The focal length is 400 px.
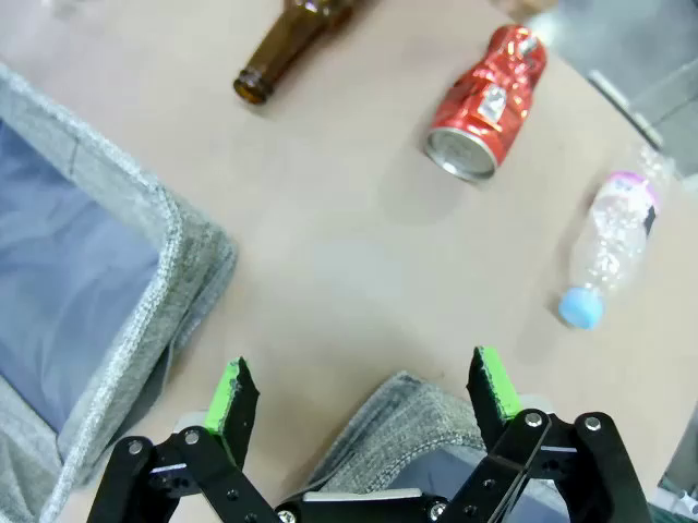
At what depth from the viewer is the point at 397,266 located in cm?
25.8

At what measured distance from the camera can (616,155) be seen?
0.298 meters

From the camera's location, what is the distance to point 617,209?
0.242 m

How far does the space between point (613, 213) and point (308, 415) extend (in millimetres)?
259

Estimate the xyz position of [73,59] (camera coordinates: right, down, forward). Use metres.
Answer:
(-0.234, -0.178, 0.242)

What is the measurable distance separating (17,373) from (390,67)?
362 mm

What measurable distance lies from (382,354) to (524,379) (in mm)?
109

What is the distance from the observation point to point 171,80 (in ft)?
0.824

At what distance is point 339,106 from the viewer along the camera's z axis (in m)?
0.265

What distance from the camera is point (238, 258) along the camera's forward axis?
0.804 feet

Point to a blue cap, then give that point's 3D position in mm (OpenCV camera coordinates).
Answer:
(581, 308), at (158, 27, 237)

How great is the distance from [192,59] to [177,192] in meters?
0.108

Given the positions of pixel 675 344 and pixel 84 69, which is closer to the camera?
pixel 84 69

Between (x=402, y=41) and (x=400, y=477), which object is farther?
(x=402, y=41)

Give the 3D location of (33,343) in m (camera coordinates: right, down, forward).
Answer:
(-0.222, 0.052, 0.211)

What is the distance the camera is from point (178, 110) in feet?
0.819

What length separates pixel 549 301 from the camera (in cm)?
27.1

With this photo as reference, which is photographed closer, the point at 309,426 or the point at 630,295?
the point at 309,426
